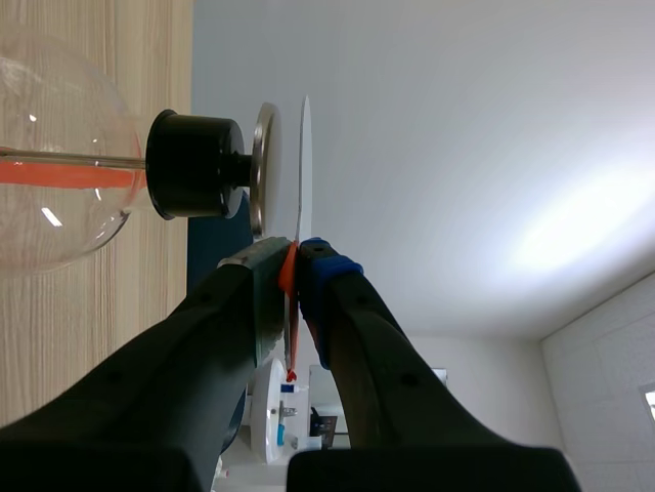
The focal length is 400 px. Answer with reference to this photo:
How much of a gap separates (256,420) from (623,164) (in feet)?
6.738

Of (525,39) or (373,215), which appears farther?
(373,215)

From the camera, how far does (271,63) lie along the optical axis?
3.356 feet

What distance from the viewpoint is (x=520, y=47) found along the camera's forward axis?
3.238 feet

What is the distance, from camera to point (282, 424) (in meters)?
2.458

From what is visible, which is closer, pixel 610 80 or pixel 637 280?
pixel 610 80

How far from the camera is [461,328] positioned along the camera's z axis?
2.634m

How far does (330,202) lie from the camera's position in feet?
5.027

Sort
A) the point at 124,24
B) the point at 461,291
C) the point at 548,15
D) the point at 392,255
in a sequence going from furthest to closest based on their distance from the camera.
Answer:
1. the point at 461,291
2. the point at 392,255
3. the point at 548,15
4. the point at 124,24

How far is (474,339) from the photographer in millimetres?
2781

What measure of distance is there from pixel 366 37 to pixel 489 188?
74.5 centimetres

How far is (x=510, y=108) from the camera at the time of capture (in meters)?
1.145

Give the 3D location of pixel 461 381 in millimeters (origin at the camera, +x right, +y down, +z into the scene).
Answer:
(849, 921, 2657)

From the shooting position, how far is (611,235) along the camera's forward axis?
5.486 ft

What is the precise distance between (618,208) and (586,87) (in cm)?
66.1

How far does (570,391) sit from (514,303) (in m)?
0.730

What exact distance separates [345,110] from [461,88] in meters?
0.324

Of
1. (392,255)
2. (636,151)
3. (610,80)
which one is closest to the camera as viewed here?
(610,80)

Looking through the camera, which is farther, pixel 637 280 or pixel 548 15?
pixel 637 280

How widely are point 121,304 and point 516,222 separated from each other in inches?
61.99

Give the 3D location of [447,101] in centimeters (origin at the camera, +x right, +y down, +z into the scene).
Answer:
(32.3, -40.0, 113.0)

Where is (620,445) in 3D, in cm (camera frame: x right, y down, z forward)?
(150.8, 105.9, 207.5)

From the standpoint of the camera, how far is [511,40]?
97.2 centimetres
